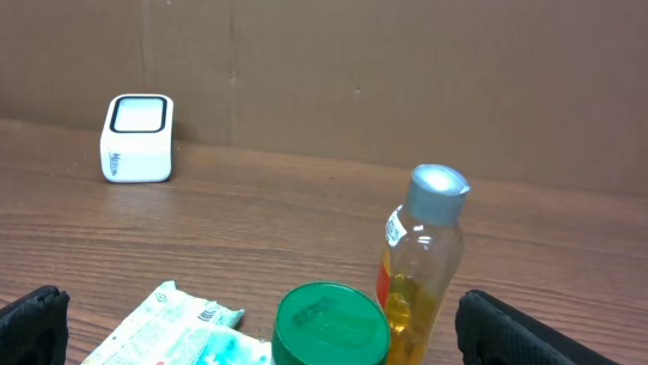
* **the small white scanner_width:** 8.9 centimetres
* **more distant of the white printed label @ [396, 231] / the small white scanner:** the small white scanner
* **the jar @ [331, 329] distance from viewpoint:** 20.9 centimetres
